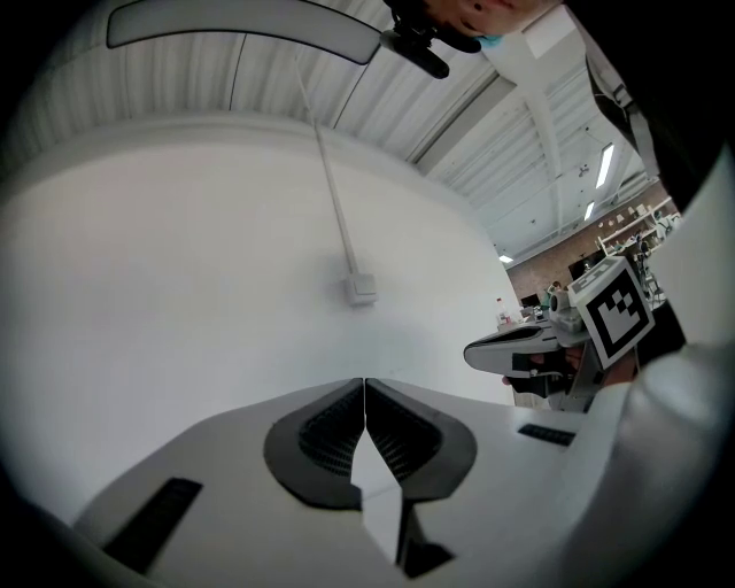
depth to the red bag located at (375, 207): Not in frame
